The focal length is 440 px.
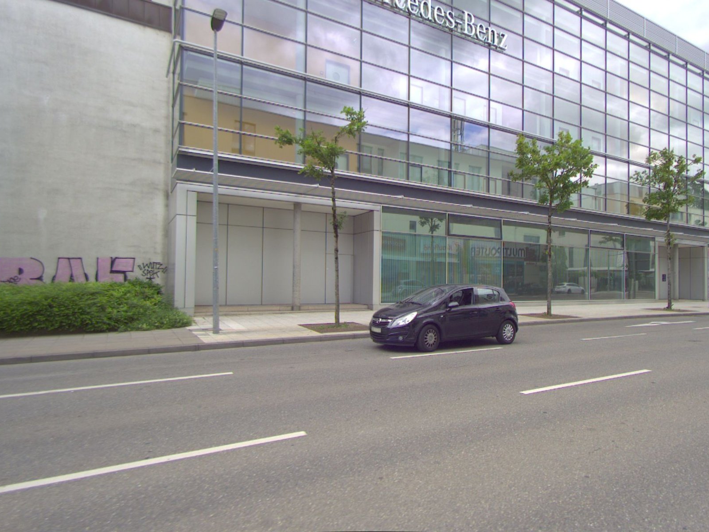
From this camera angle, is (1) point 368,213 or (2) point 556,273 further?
(2) point 556,273

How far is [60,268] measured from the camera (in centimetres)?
1603

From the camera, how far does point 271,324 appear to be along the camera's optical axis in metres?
13.4

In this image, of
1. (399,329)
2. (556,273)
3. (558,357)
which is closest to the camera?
(558,357)

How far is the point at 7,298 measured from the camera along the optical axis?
11.3 metres

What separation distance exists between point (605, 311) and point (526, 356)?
12443 mm

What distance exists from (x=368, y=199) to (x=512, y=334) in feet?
30.7

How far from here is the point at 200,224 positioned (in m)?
17.1

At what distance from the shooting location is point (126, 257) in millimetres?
17014

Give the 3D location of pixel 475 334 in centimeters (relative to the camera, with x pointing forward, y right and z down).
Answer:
(1043, 294, 161)

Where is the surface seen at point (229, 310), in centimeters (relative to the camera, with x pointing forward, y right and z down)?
(1581, -446, 153)

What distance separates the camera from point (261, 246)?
59.5 feet

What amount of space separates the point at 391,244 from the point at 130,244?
33477 millimetres

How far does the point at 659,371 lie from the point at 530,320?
8.69 m

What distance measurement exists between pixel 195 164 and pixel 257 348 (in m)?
7.91

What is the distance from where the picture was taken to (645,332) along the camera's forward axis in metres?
12.2

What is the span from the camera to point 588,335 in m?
11.4

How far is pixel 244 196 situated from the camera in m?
16.4

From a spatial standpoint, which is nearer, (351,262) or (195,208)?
(195,208)

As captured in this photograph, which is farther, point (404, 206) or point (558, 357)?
point (404, 206)

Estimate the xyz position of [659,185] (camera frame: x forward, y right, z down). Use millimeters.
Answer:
(22448, 16203, -4099)

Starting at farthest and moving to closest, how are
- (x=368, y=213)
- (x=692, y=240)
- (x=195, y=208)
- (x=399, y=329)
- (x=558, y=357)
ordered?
(x=692, y=240)
(x=368, y=213)
(x=195, y=208)
(x=399, y=329)
(x=558, y=357)

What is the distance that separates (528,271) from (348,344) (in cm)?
5372
